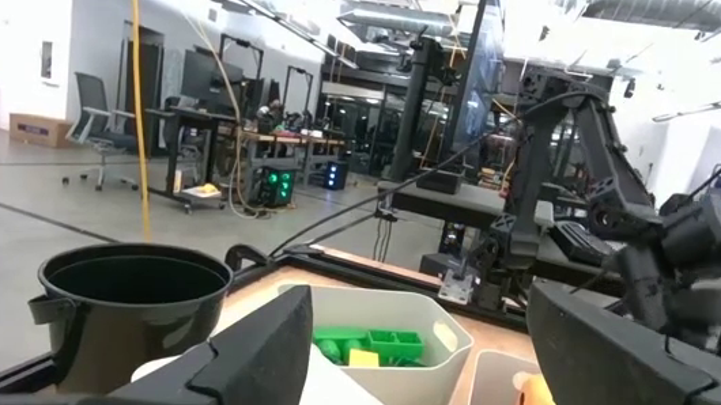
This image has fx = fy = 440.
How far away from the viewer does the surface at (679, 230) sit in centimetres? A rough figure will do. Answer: 46
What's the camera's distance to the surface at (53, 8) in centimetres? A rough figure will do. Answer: 523
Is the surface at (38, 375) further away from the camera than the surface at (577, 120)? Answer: No.
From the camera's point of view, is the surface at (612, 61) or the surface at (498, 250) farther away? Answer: surface at (612, 61)
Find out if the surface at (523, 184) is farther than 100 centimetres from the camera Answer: No.
